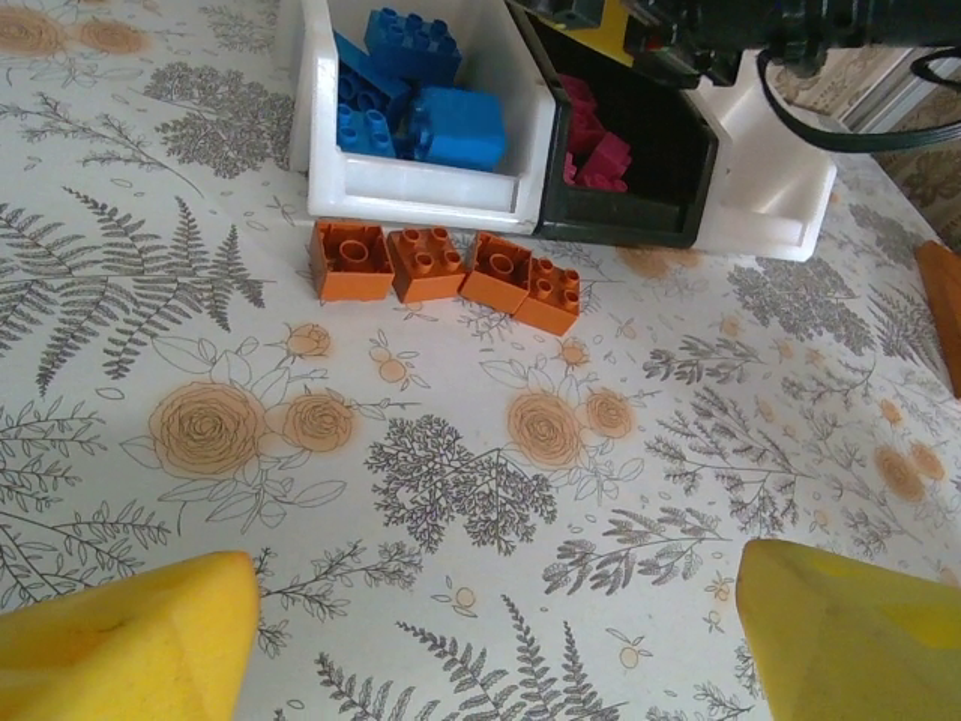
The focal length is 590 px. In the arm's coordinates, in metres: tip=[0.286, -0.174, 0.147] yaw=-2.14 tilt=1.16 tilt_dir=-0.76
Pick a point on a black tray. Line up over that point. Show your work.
Black tray: at (623, 229)
Where the gripper would land: (335, 698)
Offset right in the image ≈ 0.125 m
Offset up in the image ≈ 0.246 m
Image right, in the arm's axes = (cos(yaw), sin(yaw)) = (cos(-2.14), sin(-2.14)) = (-0.539, -0.842)
Image up, in the arm's axes = (-sin(yaw), cos(yaw)) = (0.842, -0.539)
Move = offset right * image right + offset up * image up = 0.125 * (-0.539, -0.842) + 0.246 * (0.842, -0.539) = (0.140, -0.238) m
Goal = tip + move = (0.286, -0.174) + (0.140, -0.238) = (0.426, -0.412) m
Length of the move = sqrt(0.140^2 + (-0.238)^2) = 0.276 m
Lined up already (within 0.02 m)? 0.276 >= 0.02, so no
